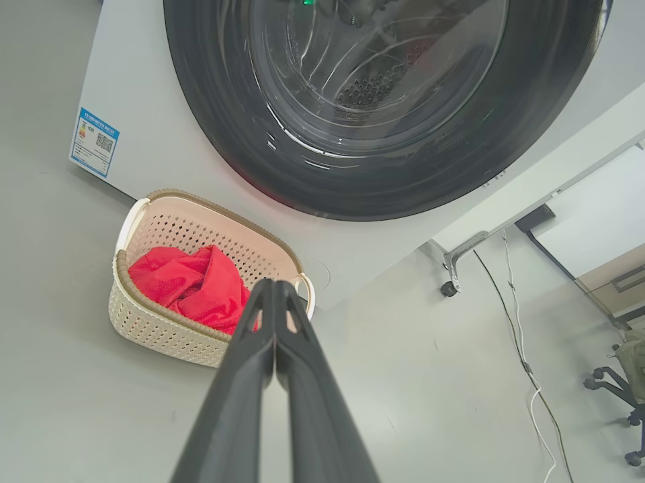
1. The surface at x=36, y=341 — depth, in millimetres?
350
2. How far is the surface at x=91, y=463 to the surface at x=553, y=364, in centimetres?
178.9
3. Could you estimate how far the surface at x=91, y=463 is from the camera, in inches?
12.8
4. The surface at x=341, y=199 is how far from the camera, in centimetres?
45.9
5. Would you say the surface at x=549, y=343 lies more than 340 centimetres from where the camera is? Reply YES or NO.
NO
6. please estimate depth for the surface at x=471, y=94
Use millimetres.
413
